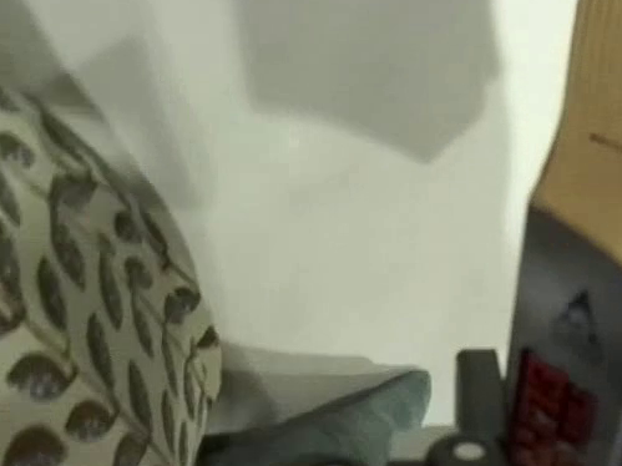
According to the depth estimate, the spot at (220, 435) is 407 millimeters from the camera.
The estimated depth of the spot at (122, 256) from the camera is 283 millimeters.
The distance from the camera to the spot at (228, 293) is 371 millimeters.
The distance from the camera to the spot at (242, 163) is 346 millimeters.
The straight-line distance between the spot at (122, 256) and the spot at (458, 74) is 149 millimeters.
